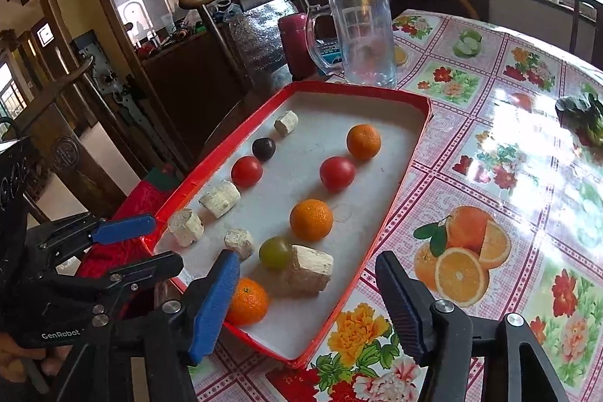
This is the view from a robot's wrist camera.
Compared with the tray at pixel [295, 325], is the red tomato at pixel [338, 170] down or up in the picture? up
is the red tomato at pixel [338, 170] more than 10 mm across yes
